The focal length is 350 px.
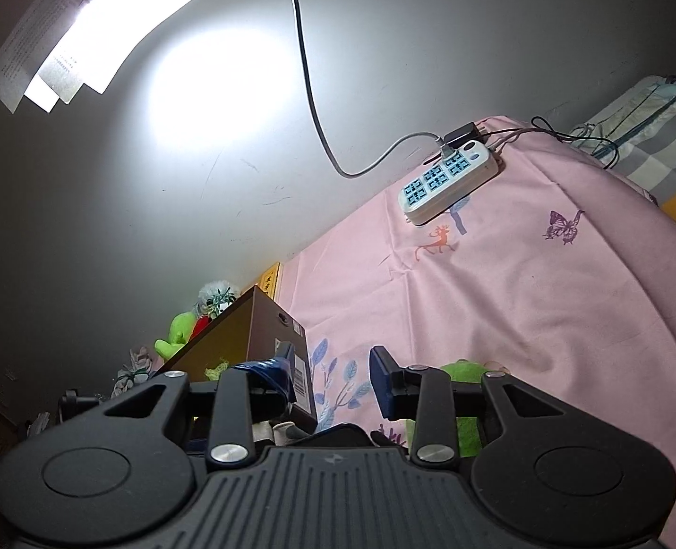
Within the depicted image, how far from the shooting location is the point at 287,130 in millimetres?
659

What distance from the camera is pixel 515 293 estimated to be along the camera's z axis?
331 millimetres

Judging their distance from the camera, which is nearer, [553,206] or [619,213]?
[619,213]

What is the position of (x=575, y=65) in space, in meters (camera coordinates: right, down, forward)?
(0.536, -0.464, 0.549)

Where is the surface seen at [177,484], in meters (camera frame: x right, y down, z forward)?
(-0.026, 0.034, 0.045)

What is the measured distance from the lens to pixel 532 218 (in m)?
0.38

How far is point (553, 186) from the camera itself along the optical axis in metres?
0.38

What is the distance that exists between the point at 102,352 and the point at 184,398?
124.3cm

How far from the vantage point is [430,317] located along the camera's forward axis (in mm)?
389

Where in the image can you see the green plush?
[466,374]

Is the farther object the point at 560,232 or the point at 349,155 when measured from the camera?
the point at 349,155

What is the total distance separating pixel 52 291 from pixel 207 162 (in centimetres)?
74.8

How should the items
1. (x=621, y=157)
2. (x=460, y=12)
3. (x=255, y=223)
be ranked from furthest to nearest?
(x=255, y=223)
(x=460, y=12)
(x=621, y=157)

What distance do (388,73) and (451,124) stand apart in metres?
0.17

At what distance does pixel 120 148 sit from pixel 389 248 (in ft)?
2.08

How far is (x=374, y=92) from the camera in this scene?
618mm

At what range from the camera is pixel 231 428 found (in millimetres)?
65

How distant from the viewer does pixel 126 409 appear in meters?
0.07

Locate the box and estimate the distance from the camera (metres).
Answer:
[260, 336], 0.438 metres
